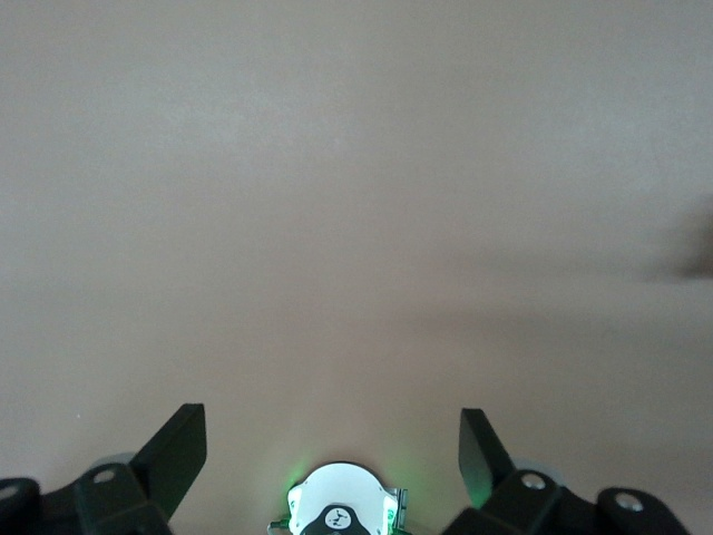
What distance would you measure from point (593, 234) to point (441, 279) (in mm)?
220

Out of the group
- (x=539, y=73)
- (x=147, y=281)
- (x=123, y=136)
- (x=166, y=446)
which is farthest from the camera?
(x=147, y=281)

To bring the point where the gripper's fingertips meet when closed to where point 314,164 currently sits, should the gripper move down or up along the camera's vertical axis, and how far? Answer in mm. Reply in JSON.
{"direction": "up", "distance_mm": 214}

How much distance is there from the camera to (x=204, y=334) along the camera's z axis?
677 mm

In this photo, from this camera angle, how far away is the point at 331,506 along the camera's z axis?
2.242 ft

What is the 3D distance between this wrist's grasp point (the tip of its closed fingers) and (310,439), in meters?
0.585

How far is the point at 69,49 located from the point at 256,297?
1.413 feet

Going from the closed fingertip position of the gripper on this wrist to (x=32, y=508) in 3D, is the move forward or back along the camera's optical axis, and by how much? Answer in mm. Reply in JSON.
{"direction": "back", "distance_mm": 64}

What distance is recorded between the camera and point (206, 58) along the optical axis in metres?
0.587

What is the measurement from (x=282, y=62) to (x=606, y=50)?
0.425 m

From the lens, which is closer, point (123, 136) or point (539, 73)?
point (539, 73)

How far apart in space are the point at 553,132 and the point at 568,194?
8.8cm

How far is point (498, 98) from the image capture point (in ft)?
1.882

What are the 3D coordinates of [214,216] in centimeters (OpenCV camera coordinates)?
(-21.4, -8.2, 63.5)

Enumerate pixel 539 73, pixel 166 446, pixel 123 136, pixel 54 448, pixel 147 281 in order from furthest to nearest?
pixel 54 448
pixel 147 281
pixel 123 136
pixel 539 73
pixel 166 446

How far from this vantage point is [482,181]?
0.599 m

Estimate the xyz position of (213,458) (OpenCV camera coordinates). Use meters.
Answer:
(-0.247, 0.315, 0.724)

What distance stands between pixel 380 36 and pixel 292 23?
118 millimetres

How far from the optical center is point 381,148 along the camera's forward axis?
0.598 meters

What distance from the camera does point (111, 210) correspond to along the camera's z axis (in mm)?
643

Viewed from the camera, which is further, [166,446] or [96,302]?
[96,302]

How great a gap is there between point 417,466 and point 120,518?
0.685 metres

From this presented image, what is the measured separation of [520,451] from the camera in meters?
0.683

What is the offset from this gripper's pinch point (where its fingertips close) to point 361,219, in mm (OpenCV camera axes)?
(13, -139, 457)

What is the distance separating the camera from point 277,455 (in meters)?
0.715

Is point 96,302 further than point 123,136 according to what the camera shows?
Yes

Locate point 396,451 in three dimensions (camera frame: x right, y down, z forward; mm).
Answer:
(59, 292, 699)
